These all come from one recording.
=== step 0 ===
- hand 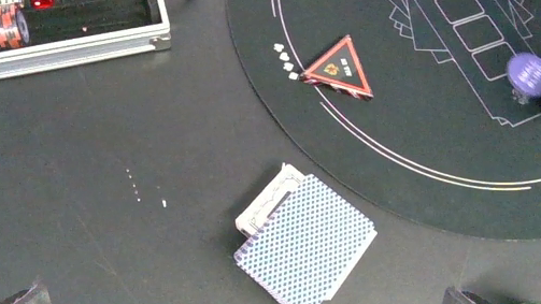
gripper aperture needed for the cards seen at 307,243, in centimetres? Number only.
8.9

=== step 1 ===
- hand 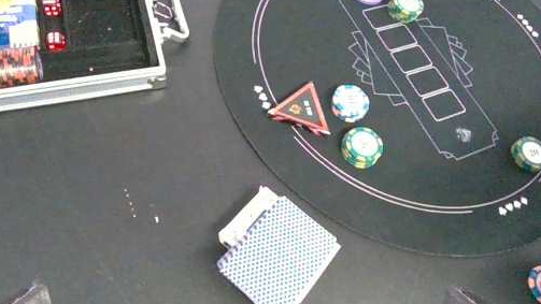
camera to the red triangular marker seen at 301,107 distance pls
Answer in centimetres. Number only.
45.0

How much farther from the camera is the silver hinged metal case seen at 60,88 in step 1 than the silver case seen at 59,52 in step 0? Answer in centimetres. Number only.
5.4

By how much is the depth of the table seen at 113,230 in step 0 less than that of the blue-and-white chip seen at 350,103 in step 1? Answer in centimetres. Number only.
12.7

